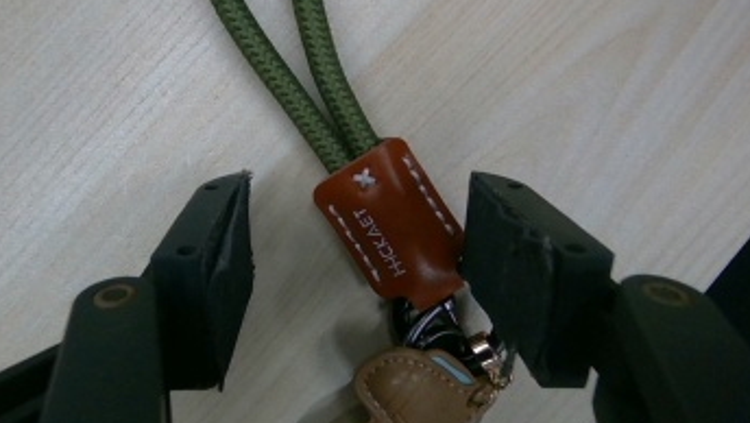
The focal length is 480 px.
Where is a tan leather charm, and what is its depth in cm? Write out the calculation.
Location: (424, 397)
Opposite edges: (356, 391), (496, 391)
Size in pixels = 496 − 356 = 140 px
Physical size ≈ 3.3 cm
Depth = focal length × physical size ÷ size in pixels = 480 × 3.3 ÷ 140 = 11.3 cm
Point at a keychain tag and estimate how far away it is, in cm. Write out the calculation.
Location: (376, 199)
Opposite edges: (354, 163), (442, 298)
Size in pixels = √((442 − 354)² + (298 − 163)²) = 161 px
Physical size ≈ 3.8 cm
Depth = focal length × physical size ÷ size in pixels = 480 × 3.8 ÷ 161 = 11.3 cm
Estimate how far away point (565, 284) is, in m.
0.066
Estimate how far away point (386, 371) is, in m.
0.108
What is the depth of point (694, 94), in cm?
12.7
